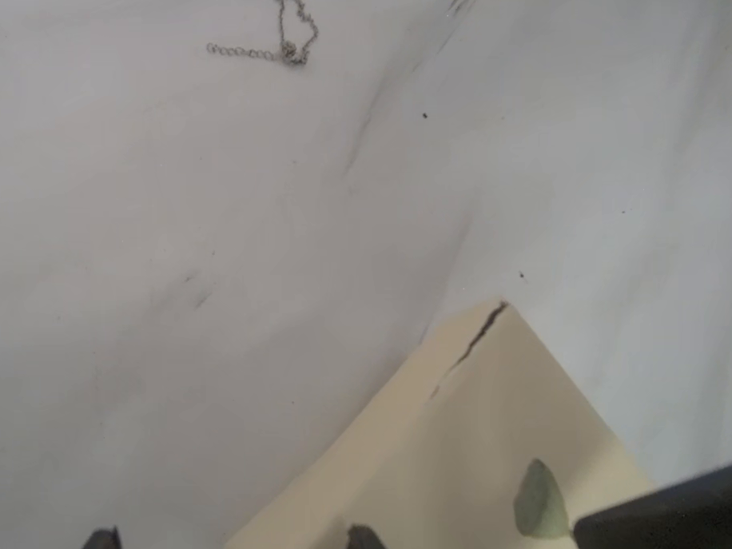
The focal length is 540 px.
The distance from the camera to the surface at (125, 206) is 15.9cm.
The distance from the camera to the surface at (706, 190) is 27.2cm.
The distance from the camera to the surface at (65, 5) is 17.5cm.
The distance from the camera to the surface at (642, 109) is 27.8cm.
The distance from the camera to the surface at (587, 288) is 22.4cm.
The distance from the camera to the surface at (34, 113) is 15.7cm.
